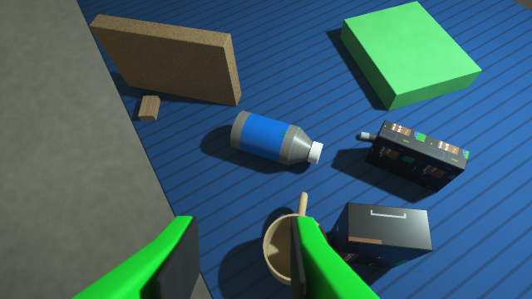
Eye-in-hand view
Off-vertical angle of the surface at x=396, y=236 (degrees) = 90
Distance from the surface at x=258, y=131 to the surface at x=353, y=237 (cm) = 19
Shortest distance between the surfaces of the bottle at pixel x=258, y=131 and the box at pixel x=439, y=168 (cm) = 6
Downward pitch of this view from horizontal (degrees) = 60
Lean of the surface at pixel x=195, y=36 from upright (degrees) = 90
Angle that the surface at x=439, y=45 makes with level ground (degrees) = 0
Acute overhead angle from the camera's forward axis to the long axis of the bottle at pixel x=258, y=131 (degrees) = 64
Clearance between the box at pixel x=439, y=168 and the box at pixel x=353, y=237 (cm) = 9
